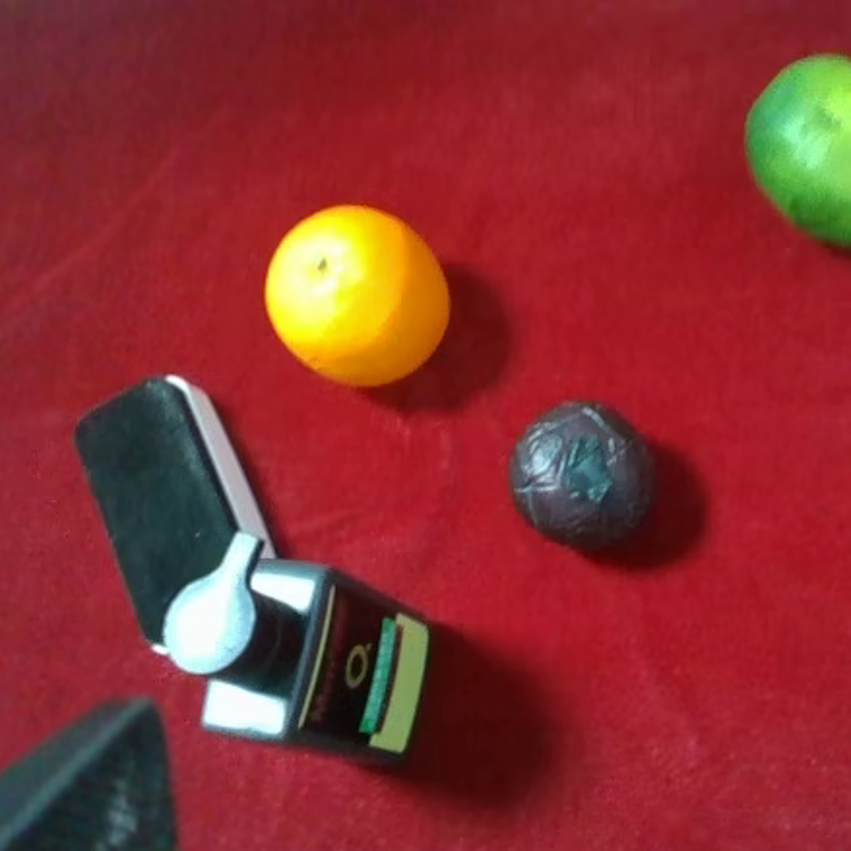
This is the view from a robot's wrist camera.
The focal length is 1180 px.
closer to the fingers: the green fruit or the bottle The bottle
